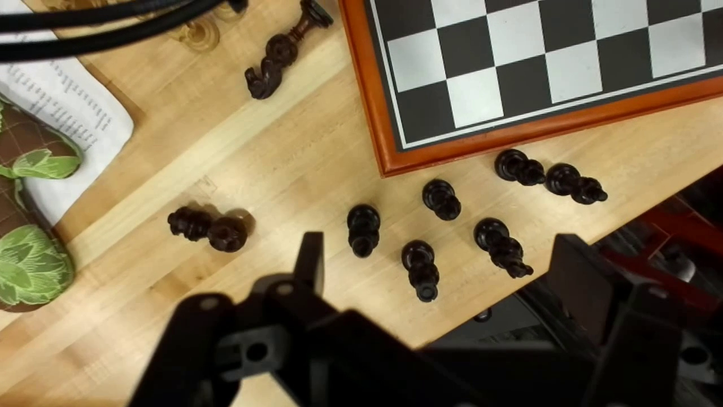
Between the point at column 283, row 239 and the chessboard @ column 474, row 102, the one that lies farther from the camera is the point at column 283, row 239.
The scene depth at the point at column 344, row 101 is 35.8 cm.
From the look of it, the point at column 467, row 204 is 37.6 cm from the camera.
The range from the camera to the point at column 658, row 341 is 8.8 cm.
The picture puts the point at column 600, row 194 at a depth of 30.2 cm.
